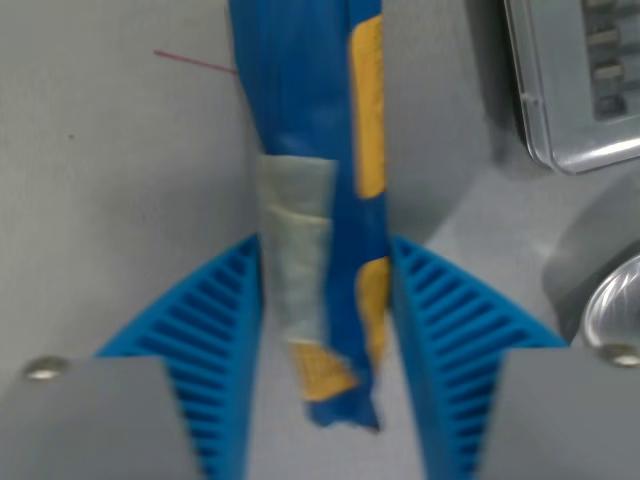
Operator: please estimate depth for pixel (384,25)
Reply in plain English.
Robot: From the lens, pixel (384,25) is about 18.0 centimetres away.
Operator: I want to know how far pixel (408,176) is from the camera. Reply in plain English.
Robot: Pixel (408,176) has a depth from the camera of 19.8 centimetres.
Operator: If I'm looking through this camera, how far away is pixel (539,307)? Reply in plain English.
Robot: Pixel (539,307) appears at a camera distance of 21.6 centimetres.
Operator: camera-to-pixel (1,349) minus camera-to-pixel (425,40)? Reply in plain English.
Robot: Along the depth axis, pixel (1,349) lies beyond pixel (425,40) by 4.1 centimetres.
Operator: Camera-to-pixel (486,271) range? Reply in plain English.
Robot: The range from the camera to pixel (486,271) is 21.1 centimetres.
